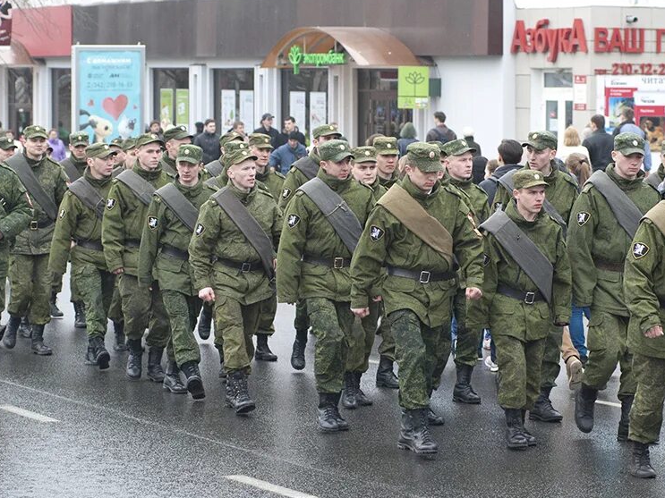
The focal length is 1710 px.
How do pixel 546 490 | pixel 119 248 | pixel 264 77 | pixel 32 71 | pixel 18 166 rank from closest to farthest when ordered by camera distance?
pixel 546 490, pixel 119 248, pixel 18 166, pixel 264 77, pixel 32 71

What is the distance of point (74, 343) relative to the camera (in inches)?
596

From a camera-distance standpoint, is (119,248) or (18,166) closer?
(119,248)

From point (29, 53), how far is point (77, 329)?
1319 inches

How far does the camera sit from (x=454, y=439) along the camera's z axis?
10751mm

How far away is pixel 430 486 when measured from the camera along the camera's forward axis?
9.38 meters

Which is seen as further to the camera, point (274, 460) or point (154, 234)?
point (154, 234)

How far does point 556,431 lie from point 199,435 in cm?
230

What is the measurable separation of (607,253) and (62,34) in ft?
122

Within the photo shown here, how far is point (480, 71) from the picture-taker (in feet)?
105

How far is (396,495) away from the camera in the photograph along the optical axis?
9.16m

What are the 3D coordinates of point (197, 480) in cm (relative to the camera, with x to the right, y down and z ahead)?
(-75, 129, 953)

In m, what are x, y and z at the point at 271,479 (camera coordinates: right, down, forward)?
(-0.34, 1.29, 9.56)

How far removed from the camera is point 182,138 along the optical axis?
14383mm

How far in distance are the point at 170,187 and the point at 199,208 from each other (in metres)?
0.26

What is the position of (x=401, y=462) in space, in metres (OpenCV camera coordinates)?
(0.41, 1.26, 10.03)

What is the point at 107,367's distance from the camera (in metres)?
13.7

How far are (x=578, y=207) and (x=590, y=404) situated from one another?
128cm

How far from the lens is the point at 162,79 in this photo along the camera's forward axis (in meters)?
43.3

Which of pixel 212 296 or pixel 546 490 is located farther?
pixel 212 296

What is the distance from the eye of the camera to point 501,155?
44.7 feet

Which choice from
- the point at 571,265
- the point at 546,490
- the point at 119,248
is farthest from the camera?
the point at 119,248

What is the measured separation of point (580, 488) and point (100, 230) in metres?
6.16
